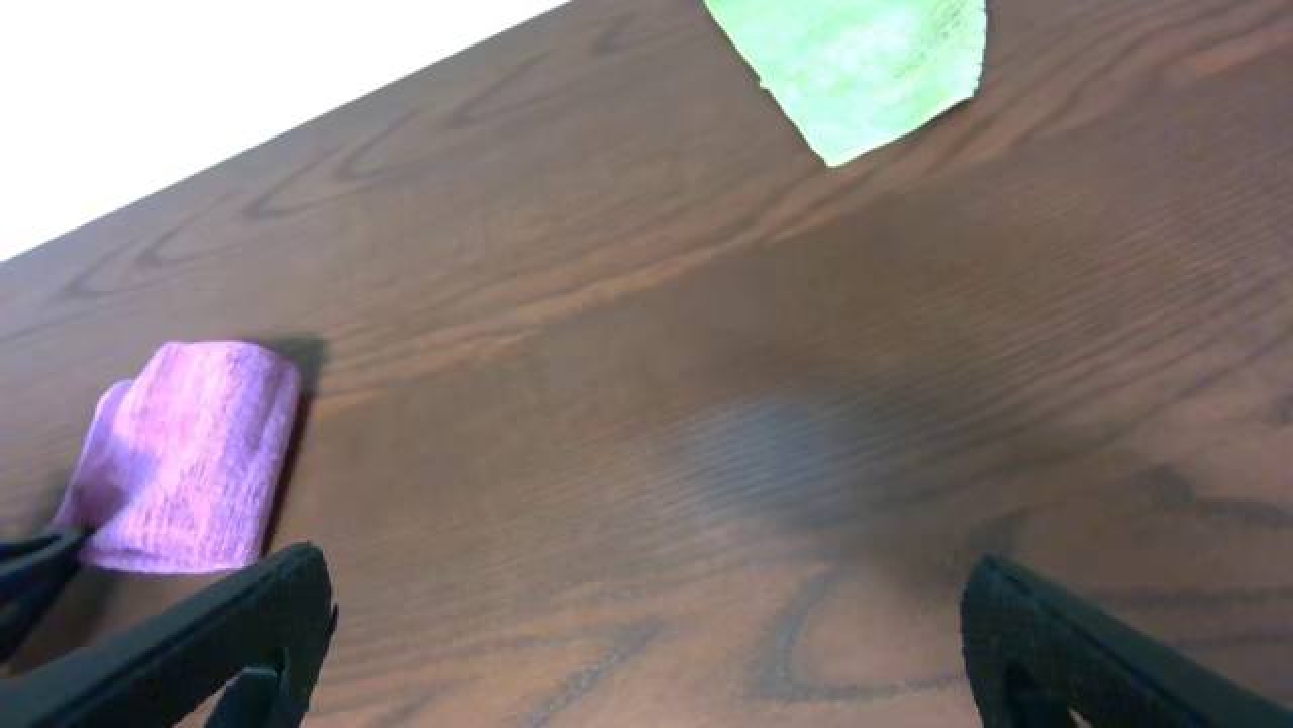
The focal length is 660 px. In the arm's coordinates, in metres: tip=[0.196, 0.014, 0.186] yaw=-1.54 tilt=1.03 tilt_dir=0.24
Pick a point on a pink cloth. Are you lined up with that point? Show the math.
Pink cloth: pixel (190, 427)
Going straight down, the gripper lands at: (808, 712)
Gap right in the image ≈ -0.332 m
Gap up in the image ≈ 0.150 m
Image right, in the arm's axes = (cos(yaw), sin(yaw)) = (cos(-1.54), sin(-1.54)) = (0.031, -1.000)
Image up, in the arm's axes = (-sin(yaw), cos(yaw)) = (1.000, 0.031)
Move = gap right × image right + gap up × image up = -0.332 × (0.031, -1.000) + 0.150 × (1.000, 0.031) = (0.140, 0.337) m
Target = tip + move = (0.196, 0.014) + (0.140, 0.337) = (0.336, 0.351) m
Distance to move = √(0.140² + 0.337²) = 0.365 m
Lined up (within 0.02 m)? 0.365 ≥ 0.02, so no
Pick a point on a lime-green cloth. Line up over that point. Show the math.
Lime-green cloth: pixel (863, 63)
Going straight down, the gripper lands at: (808, 712)
Gap right in the image ≈ 0.083 m
Gap up in the image ≈ 0.359 m
Image right, in the arm's axes = (cos(yaw), sin(yaw)) = (cos(-1.54), sin(-1.54)) = (0.031, -1.000)
Image up, in the arm's axes = (-sin(yaw), cos(yaw)) = (1.000, 0.031)
Move = gap right × image right + gap up × image up = 0.083 × (0.031, -1.000) + 0.359 × (1.000, 0.031) = (0.362, -0.072) m
Target = tip + move = (0.196, 0.014) + (0.362, -0.072) = (0.558, -0.058) m
Distance to move = √(0.362² + (-0.072)²) = 0.369 m
Already lined up (within 0.02 m)? 0.369 ≥ 0.02, so no
